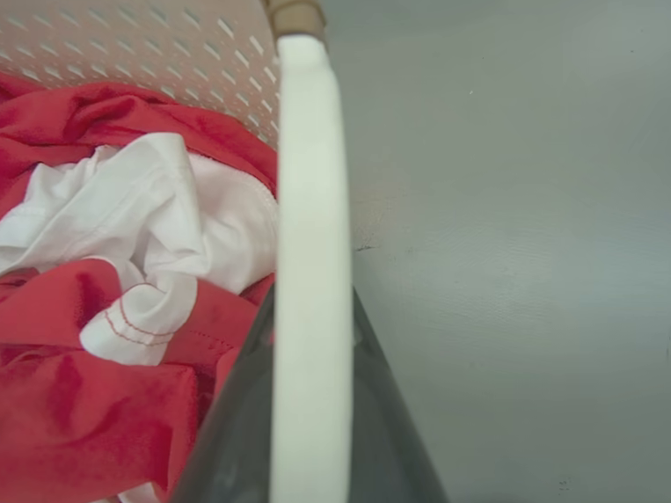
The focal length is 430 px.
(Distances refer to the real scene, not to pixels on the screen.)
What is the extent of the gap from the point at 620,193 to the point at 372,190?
0.19 m

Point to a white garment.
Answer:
(132, 200)

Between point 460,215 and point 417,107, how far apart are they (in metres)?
0.10

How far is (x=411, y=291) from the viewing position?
1.154ft

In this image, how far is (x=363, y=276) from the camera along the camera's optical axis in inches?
14.23

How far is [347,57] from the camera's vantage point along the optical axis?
1.295ft

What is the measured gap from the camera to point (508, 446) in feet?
1.03

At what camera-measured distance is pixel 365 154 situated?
375 mm

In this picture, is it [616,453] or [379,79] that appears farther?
[379,79]

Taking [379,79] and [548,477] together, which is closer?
[548,477]

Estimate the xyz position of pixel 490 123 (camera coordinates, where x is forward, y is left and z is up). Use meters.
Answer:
(0.357, -0.125, 0.103)

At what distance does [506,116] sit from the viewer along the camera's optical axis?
1.163 ft

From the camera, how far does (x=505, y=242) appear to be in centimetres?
34.0

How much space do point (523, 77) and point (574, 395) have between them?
249mm

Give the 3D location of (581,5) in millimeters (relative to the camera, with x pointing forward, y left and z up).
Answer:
(352, -196, 195)

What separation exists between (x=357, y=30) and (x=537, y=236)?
0.24 meters

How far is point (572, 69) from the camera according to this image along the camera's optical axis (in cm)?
34.7
